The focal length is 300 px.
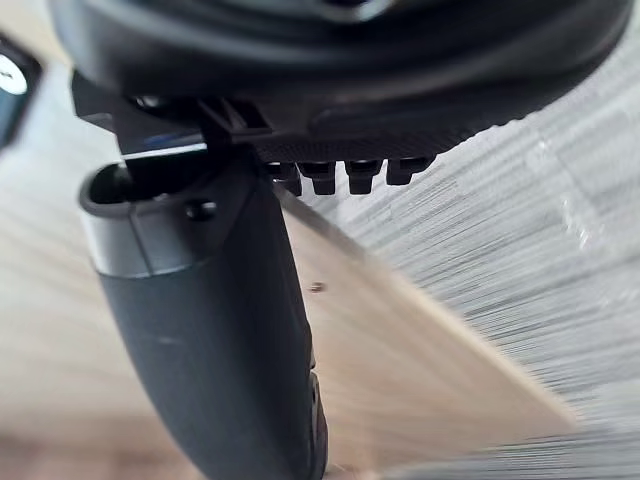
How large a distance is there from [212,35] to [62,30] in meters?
0.022

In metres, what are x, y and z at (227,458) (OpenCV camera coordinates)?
(-0.021, 0.045, 0.063)

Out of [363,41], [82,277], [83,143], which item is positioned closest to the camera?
[363,41]

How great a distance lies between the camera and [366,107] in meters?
0.050

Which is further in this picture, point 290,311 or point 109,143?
point 109,143

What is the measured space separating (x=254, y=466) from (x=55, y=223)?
0.372 ft

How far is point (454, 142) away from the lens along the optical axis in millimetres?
65

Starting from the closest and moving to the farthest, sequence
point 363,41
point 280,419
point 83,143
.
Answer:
1. point 363,41
2. point 280,419
3. point 83,143

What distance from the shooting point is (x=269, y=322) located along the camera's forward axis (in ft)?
0.190

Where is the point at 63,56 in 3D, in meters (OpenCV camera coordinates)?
(-0.069, -0.049, 0.077)

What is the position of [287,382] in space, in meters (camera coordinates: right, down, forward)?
(-0.008, 0.029, 0.064)

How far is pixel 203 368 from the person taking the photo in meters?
0.052

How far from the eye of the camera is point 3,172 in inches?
3.64

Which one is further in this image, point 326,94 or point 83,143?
point 83,143

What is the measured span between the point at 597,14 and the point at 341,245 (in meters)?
0.114

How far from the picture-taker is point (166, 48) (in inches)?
1.62

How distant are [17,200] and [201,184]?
0.099 metres

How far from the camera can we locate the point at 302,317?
73 millimetres

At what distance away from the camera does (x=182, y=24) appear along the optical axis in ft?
0.126

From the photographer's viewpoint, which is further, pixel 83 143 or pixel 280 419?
pixel 83 143

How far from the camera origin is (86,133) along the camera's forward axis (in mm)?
90

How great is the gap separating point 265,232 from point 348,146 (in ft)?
0.083
